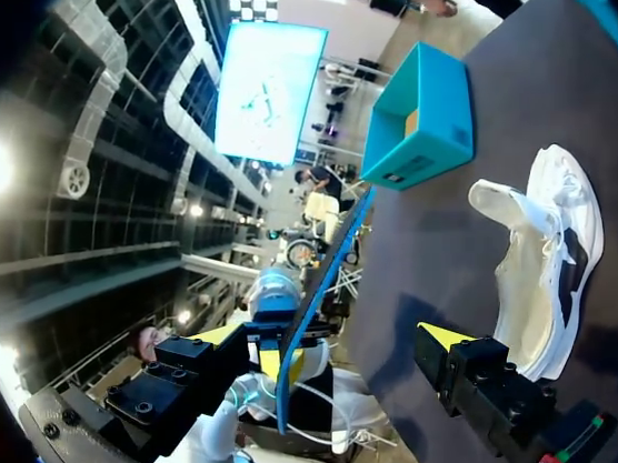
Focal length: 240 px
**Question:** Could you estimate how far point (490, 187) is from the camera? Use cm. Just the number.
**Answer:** 14.2

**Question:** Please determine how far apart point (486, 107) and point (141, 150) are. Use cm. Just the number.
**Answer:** 544.2

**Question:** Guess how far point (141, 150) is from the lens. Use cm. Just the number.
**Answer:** 380.3

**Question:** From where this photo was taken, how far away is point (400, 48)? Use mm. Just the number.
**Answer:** 3102

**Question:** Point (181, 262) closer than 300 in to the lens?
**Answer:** Yes.

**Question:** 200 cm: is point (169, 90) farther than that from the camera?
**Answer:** Yes.

